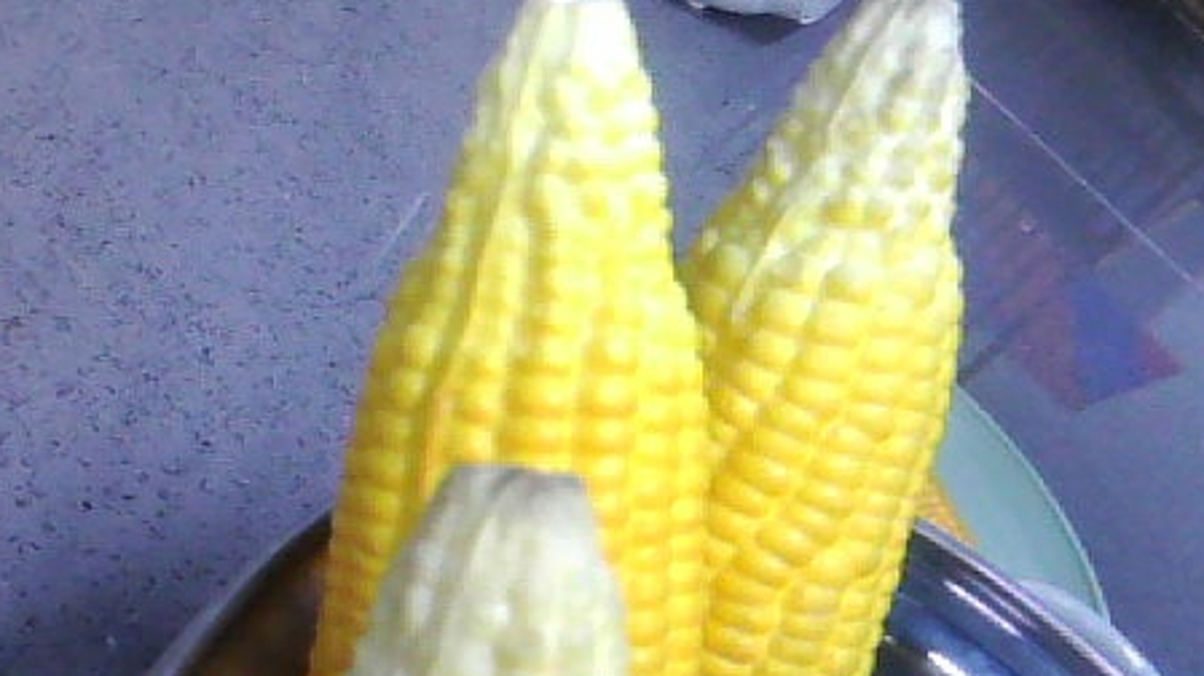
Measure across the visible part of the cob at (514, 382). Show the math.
Real size: about 3.7 cm
Edge pixels: (365, 376), (700, 391)
Size in the image = sqrt((700 - 365)^2 + (391 - 376)^2) = 335 px
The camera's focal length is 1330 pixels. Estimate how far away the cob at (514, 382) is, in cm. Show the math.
Distance = focal length * real size / size in the image = 1330 * 3.7 / 335 = 14.7 cm
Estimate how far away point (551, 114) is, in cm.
13.5
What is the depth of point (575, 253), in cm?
13.8
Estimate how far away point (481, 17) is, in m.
0.596
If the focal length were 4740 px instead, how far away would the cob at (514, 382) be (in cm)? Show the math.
Distance = focal length * real size / size in the image = 4740 * 3.7 / 335 = 52.4 cm
